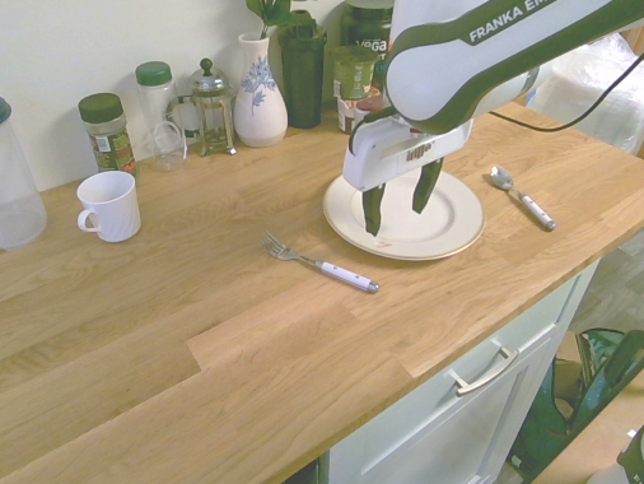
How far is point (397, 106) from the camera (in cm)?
46.2
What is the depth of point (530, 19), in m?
0.36
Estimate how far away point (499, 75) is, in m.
0.39
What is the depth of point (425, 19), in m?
0.51
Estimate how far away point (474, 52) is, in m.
0.39
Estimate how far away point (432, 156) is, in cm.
65.4
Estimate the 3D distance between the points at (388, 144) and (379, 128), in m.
0.02
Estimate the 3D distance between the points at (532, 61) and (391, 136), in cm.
22.7
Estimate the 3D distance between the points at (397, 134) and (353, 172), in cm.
6.9
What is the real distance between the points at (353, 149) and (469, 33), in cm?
21.4
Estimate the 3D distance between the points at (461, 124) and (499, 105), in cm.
5.7
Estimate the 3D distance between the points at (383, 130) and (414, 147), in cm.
6.5
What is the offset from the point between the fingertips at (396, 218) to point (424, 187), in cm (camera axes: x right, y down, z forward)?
3.8, -4.4, -1.0
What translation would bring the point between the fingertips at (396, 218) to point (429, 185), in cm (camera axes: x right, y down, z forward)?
4.3, -4.7, -1.6
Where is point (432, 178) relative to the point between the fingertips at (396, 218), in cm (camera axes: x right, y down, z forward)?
4.6, -5.6, -2.1
